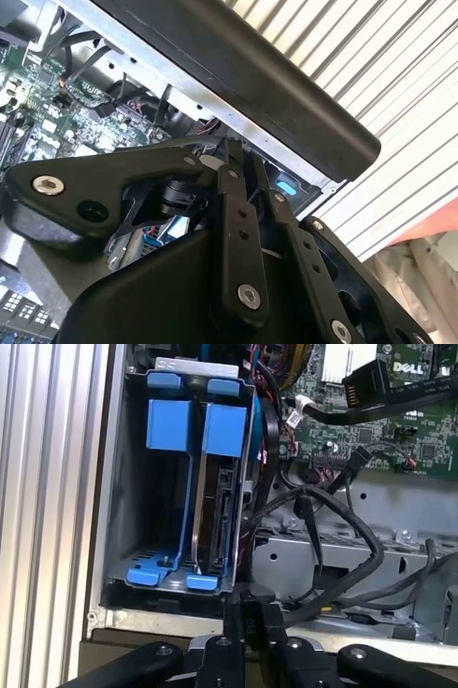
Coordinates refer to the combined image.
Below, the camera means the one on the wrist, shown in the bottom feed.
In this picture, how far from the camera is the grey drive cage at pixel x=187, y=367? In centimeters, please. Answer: It's roughly 19.0 centimeters from the lens.
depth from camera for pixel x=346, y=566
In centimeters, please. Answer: I'd say 25.6 centimeters.
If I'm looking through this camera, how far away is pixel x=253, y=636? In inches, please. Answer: About 5.9 inches from the camera.
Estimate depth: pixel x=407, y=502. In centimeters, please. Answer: It's 34.4 centimeters away.
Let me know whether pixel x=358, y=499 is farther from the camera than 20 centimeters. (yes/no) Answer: Yes.
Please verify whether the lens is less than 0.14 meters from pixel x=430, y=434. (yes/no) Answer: No.
